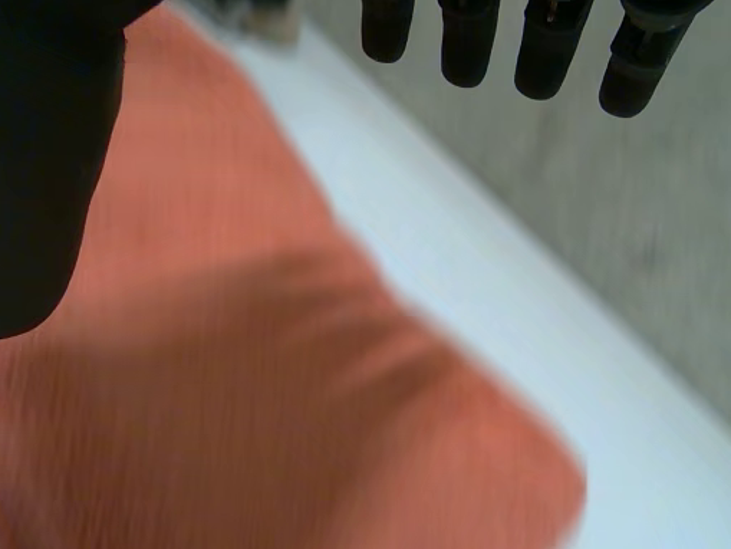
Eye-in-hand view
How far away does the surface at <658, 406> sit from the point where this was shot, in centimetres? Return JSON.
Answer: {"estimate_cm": 50.0}
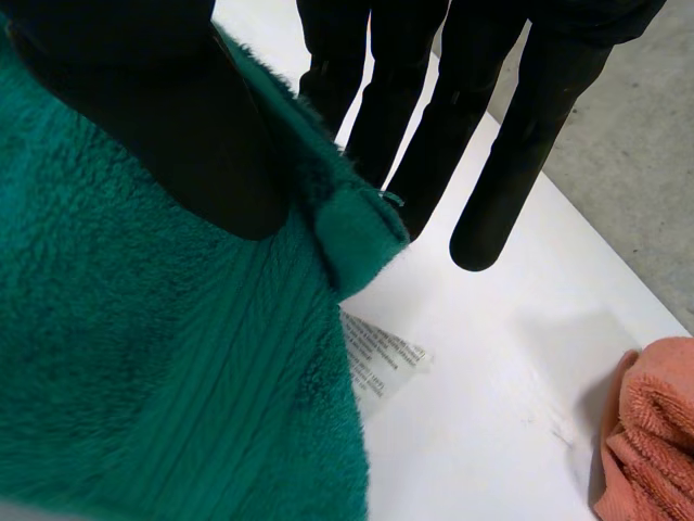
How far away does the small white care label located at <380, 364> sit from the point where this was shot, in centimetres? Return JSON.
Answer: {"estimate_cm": 21.6}
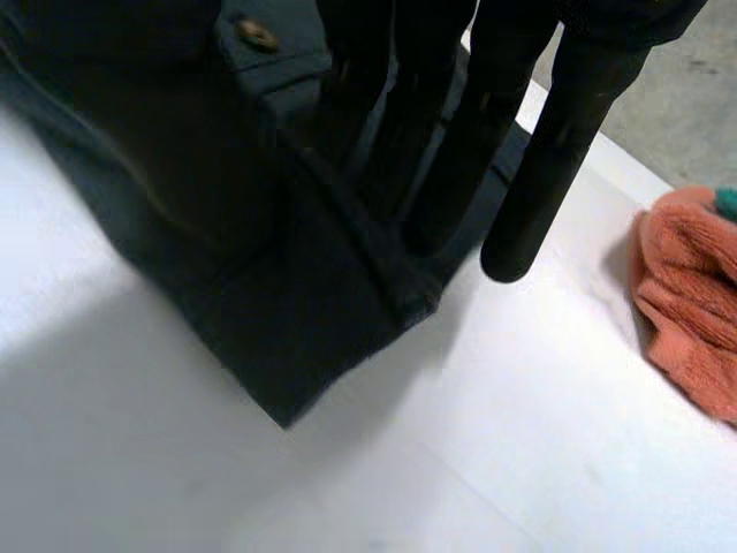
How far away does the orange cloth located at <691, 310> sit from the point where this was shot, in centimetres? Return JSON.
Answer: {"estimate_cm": 22.8}
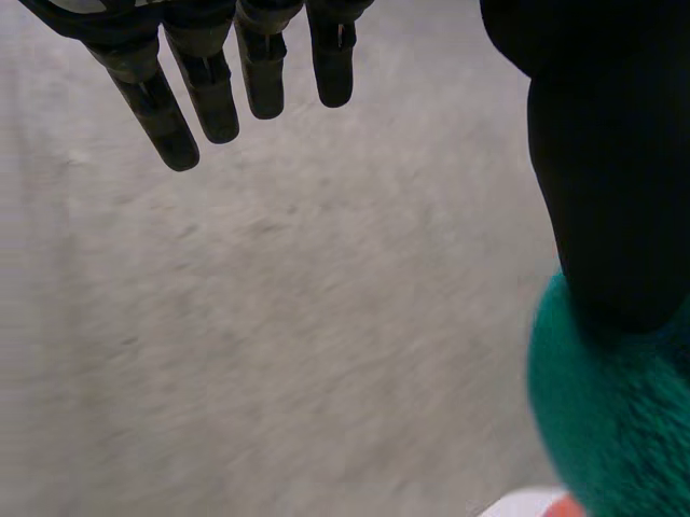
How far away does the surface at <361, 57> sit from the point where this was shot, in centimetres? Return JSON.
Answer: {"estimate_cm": 102.7}
